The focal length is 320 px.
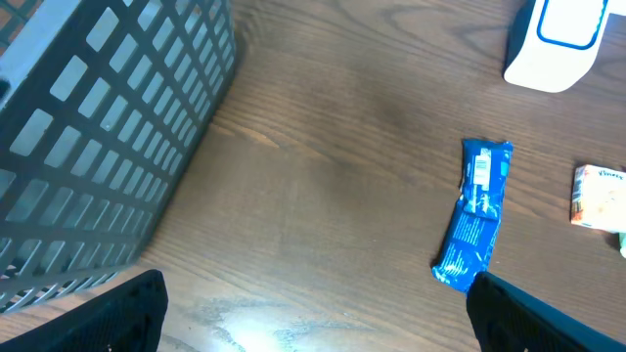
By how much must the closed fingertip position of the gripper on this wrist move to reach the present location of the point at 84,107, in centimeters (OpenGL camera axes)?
(-14.3, 7.7, -10.0)

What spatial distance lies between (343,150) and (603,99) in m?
0.379

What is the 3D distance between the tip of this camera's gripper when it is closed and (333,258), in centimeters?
29.8

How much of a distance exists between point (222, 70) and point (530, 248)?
43.7 centimetres

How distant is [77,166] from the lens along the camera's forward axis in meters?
0.211

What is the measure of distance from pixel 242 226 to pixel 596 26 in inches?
19.54

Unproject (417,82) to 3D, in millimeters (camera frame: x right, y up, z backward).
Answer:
(144, 133, -449)

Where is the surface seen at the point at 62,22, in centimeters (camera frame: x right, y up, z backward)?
(-12.8, 7.7, -15.9)

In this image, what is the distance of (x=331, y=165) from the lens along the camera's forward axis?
41.6cm

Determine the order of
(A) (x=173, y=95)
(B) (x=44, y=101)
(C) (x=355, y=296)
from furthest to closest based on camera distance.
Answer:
(C) (x=355, y=296), (A) (x=173, y=95), (B) (x=44, y=101)

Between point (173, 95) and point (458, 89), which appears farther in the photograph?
point (458, 89)

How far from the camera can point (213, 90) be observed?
0.381 meters

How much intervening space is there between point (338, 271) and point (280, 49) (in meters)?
0.320

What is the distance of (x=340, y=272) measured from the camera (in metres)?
0.381

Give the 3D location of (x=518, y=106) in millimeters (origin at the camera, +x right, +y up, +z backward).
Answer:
(285, 98, -441)

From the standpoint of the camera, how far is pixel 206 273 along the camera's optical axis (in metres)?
0.380

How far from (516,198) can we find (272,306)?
336 millimetres

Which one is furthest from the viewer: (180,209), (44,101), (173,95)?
(180,209)

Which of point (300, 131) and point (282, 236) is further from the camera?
point (300, 131)

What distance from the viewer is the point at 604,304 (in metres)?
0.373

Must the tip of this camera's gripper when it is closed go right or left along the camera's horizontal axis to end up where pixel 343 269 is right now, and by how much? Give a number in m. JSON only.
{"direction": "right", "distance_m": 0.035}

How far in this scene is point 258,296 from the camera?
0.373m

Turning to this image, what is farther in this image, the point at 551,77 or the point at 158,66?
the point at 551,77

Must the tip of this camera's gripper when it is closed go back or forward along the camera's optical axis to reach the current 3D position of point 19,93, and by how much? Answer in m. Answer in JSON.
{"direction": "forward", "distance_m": 0.057}

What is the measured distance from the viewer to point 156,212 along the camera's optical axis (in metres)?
0.365

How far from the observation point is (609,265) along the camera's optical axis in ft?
1.264

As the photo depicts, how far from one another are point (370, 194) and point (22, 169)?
330mm
